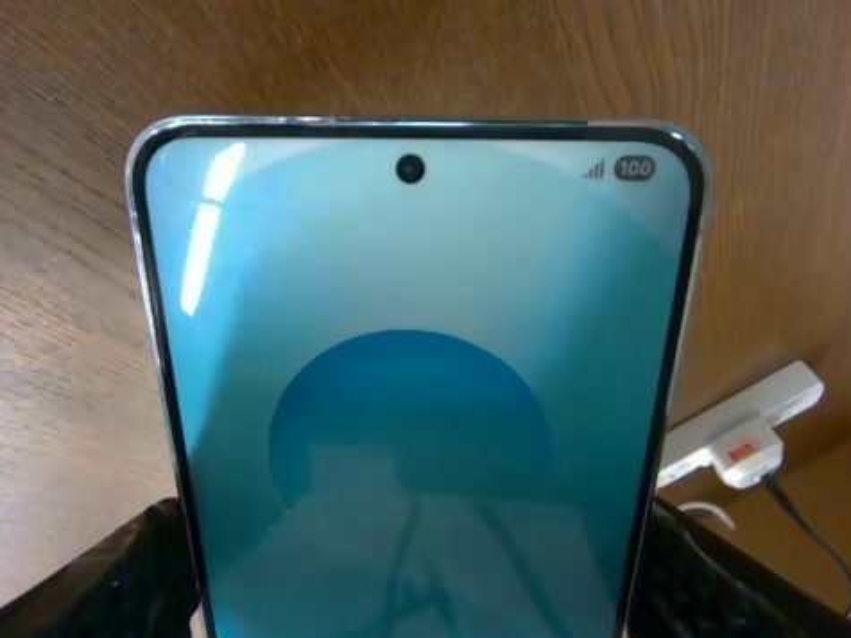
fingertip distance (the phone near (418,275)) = 46 mm
